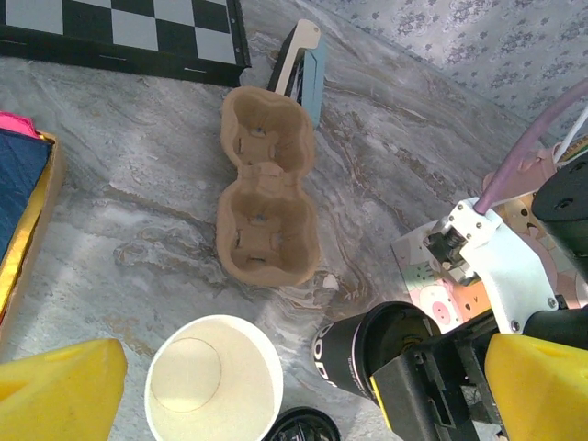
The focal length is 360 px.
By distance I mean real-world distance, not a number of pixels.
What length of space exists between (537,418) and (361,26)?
25.20 inches

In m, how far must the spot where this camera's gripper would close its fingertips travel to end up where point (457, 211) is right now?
0.16

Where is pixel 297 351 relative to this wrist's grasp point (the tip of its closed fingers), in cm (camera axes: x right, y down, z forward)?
(-0.3, 9.9, 27.8)

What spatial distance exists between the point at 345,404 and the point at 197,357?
167 mm

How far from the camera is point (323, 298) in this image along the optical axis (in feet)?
1.32

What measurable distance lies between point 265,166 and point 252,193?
3.1 centimetres

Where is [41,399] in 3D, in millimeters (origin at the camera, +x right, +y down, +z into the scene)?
(-47, 33, 66)

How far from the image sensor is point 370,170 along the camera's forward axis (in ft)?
1.62

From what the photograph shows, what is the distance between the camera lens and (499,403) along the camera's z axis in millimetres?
89

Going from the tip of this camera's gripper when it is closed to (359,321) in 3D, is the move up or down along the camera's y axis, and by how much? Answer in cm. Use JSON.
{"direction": "down", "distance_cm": 5.0}

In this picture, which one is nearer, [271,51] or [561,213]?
[561,213]

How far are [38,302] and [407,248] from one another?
38.1cm

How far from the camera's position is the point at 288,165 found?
408 millimetres

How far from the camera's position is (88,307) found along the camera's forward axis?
0.982 ft

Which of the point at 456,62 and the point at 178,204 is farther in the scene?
the point at 456,62

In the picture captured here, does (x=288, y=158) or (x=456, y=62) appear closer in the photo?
(x=288, y=158)

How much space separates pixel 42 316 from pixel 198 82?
11.00 inches

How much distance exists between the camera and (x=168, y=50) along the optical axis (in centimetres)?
35.9

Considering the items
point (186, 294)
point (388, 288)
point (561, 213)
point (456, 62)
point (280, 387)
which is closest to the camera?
point (561, 213)

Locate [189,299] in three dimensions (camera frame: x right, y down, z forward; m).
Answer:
(-0.102, 0.073, 0.338)

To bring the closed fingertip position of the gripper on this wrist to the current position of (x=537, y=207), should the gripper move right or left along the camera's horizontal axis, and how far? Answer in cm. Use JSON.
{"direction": "right", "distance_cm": 9.4}

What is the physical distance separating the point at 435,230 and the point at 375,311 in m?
0.10

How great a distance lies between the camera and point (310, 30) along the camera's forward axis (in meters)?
0.46

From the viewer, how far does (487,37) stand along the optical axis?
1.967ft

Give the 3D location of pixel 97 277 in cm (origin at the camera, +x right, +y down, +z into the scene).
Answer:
(-17.3, 4.9, 30.9)

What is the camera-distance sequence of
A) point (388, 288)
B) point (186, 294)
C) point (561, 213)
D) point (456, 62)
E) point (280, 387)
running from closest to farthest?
point (561, 213) → point (280, 387) → point (186, 294) → point (388, 288) → point (456, 62)

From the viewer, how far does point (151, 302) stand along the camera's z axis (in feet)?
1.06
